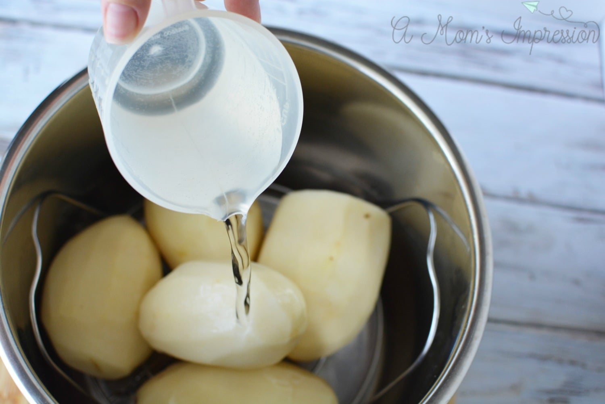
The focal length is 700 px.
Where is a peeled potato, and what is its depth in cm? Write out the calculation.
Pixel: (330, 263)
Opposite edges: (325, 191), (336, 350)
Size in the image = √((336 − 325)² + (350 − 191)²) = 159 px
Physical size ≈ 8.3 cm
Distance from the camera = focal length × physical size / size in the image = 700 × 8.3 / 159 = 36.5 cm
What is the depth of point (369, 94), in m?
0.357
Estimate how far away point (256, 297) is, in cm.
33.5
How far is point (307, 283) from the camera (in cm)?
36.0
